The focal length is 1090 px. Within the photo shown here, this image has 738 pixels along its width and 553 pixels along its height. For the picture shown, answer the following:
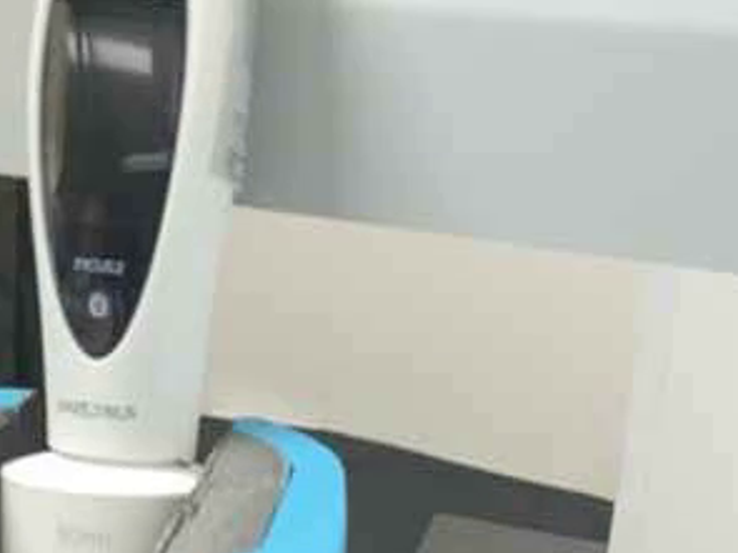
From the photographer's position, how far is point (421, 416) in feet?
3.782

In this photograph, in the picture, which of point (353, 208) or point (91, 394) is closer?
point (91, 394)

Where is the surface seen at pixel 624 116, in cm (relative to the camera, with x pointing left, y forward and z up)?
(-4.2, 18.0, 2.7)

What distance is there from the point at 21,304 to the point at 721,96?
1.160m

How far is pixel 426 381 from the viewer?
1.141 metres

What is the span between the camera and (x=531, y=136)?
186 mm

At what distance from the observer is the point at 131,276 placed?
124 millimetres

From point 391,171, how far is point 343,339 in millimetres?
975

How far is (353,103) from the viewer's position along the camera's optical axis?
19.7cm

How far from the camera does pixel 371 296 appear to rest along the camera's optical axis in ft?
3.747

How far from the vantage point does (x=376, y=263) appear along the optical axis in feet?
3.703

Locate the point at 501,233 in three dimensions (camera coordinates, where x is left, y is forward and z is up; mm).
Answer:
(-23, 191, 8)

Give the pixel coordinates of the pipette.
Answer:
(211, 128)

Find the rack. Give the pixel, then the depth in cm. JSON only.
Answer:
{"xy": [636, 106], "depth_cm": 17.9}

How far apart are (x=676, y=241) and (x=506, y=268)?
2.944ft

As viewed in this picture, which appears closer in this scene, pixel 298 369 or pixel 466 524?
pixel 466 524

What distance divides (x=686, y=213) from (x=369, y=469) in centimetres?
97.3

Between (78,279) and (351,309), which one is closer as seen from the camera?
(78,279)

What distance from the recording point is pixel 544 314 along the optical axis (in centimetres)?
106.9
